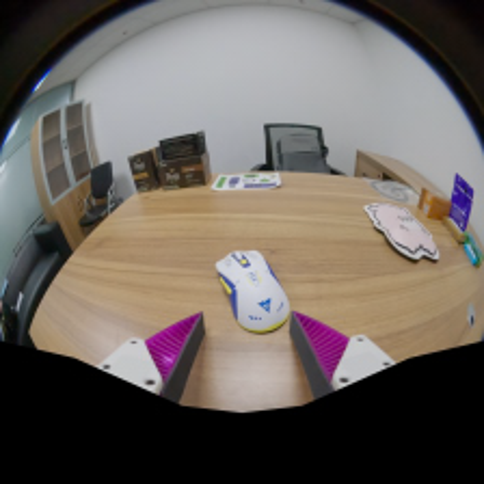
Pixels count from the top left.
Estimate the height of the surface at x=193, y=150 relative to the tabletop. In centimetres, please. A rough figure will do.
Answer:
It's 12 cm up.
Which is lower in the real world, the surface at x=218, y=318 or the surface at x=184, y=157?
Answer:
It's the surface at x=218, y=318.
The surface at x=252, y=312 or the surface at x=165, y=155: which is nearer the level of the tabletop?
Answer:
The surface at x=252, y=312 is lower.
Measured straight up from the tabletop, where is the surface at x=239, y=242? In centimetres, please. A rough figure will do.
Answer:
It's 0 cm up.
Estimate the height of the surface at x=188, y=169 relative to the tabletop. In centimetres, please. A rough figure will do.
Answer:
It's 6 cm up.
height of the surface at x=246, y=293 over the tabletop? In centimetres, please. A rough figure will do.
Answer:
It's 3 cm up.
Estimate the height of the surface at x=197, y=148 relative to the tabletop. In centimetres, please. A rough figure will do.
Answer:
Its height is 12 cm.
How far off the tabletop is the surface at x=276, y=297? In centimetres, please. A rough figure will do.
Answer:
Its height is 2 cm.
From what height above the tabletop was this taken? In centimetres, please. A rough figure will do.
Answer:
It's 19 cm up.
